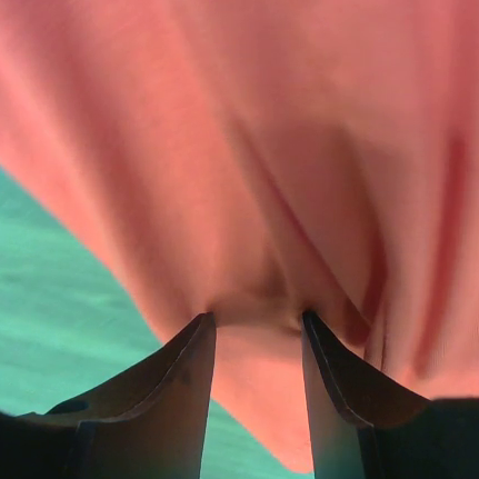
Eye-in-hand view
Taken left-right from the claw, the orange cloth located at <398, 165> is located 3.7 cm right.
The axial distance from the jaws to the orange cloth located at <398, 165> is 0.6 cm.
